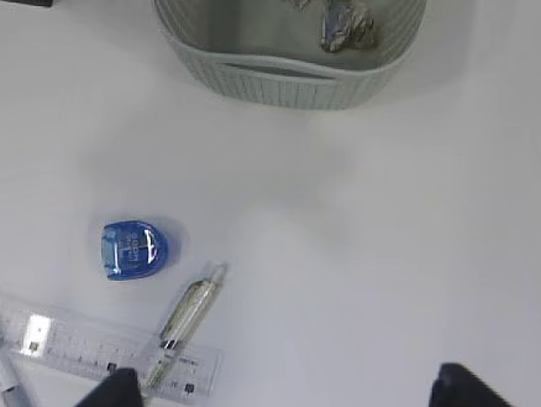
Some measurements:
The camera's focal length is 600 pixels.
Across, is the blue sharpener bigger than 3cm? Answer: yes
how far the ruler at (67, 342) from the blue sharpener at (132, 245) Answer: About 8cm.
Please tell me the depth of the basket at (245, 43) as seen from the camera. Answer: About 42cm from the camera.
